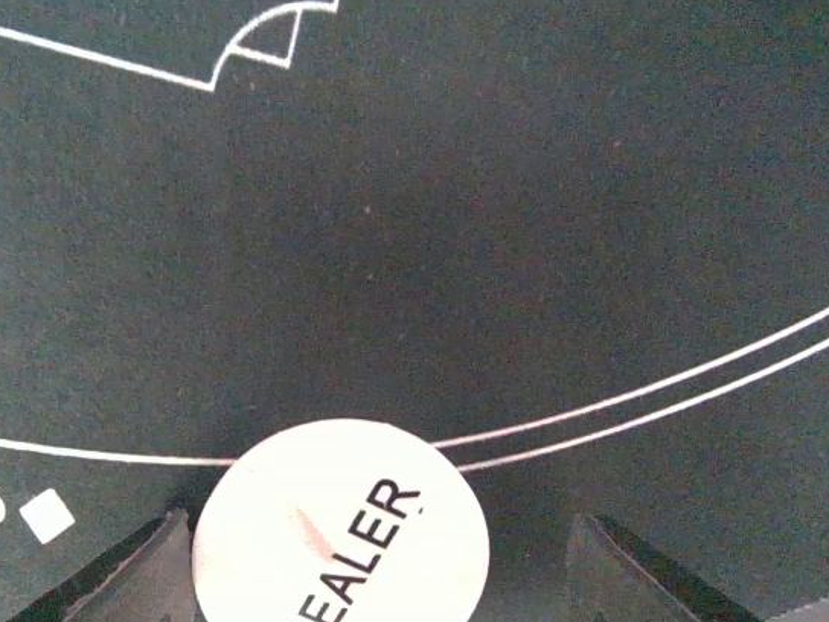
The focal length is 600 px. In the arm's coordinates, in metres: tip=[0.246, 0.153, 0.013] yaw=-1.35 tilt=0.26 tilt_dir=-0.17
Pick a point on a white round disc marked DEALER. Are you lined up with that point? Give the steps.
White round disc marked DEALER: pixel (339, 552)
Going straight down, the gripper lands at: (382, 545)
Gap right in the image ≈ -0.007 m
Gap up in the image ≈ -0.002 m
Image right, in the arm's axes = (cos(yaw), sin(yaw)) = (cos(-1.35), sin(-1.35)) = (0.219, -0.976)
Image up, in the arm's axes = (-sin(yaw), cos(yaw)) = (0.976, 0.219)
Move = gap right · image right + gap up · image up = -0.007 · (0.219, -0.976) + (-0.002) · (0.976, 0.219) = (-0.003, 0.006) m
New position = tip + move = (0.246, 0.153) + (-0.003, 0.006) = (0.243, 0.159) m
Length of the move = √((-0.003)² + 0.006²) = 0.007 m
Lined up (within 0.02 m)? 0.007 < 0.02, so yes
